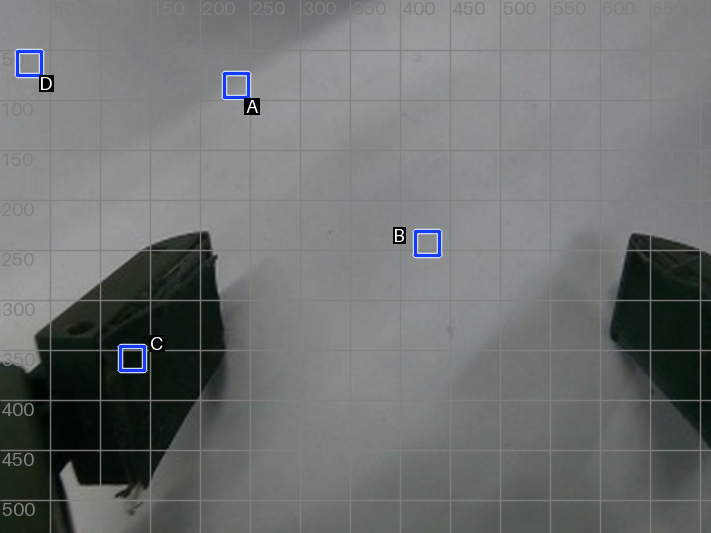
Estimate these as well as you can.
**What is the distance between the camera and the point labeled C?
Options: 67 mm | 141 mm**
67 mm

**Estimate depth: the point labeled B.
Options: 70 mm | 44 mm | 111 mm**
111 mm

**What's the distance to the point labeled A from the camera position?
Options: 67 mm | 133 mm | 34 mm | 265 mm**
133 mm

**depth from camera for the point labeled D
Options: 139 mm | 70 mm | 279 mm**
139 mm

